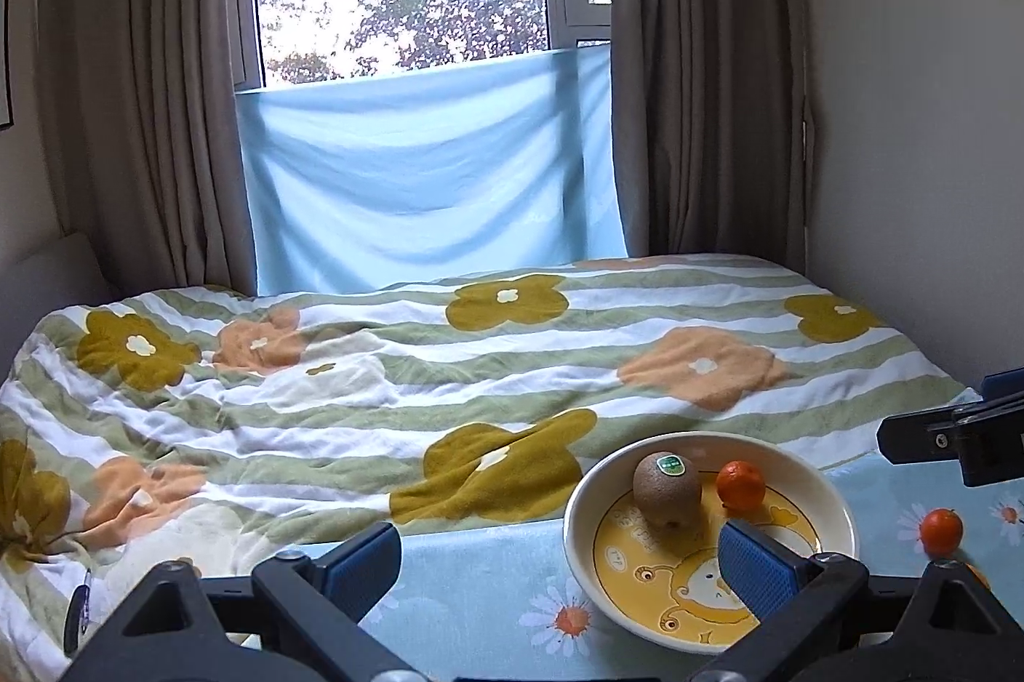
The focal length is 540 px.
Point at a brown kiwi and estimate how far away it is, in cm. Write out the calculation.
Location: (666, 484)
Endpoints: (664, 452), (670, 532)
Size in pixels = √((670 − 664)² + (532 − 452)²) = 80 px
Real size ≈ 5.9 cm
Distance = focal length × real size / size in pixels = 540 × 5.9 / 80 = 39.8 cm
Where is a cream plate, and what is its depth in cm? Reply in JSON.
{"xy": [662, 586], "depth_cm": 33.6}
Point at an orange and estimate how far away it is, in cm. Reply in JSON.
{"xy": [739, 480], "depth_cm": 37.3}
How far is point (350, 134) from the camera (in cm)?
133.9
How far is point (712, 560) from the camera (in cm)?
34.9
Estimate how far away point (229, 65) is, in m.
1.064
